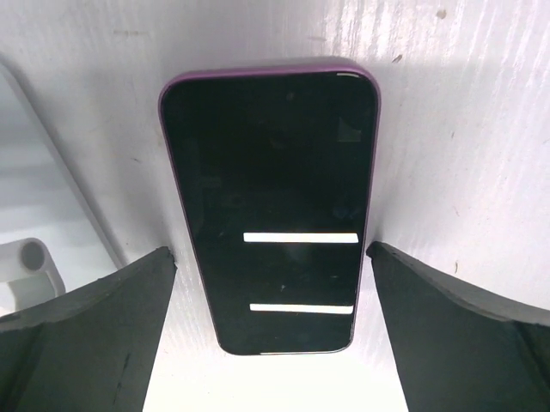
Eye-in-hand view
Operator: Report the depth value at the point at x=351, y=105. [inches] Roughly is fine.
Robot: 4 inches
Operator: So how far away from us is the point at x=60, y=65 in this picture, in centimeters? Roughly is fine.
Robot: 11 centimeters
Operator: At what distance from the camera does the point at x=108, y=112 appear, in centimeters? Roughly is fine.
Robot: 12 centimeters
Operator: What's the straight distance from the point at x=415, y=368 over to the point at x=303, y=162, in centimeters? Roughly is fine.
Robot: 7 centimeters
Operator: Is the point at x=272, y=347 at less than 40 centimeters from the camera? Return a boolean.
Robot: True
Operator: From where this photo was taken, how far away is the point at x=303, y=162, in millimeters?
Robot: 115 millimeters
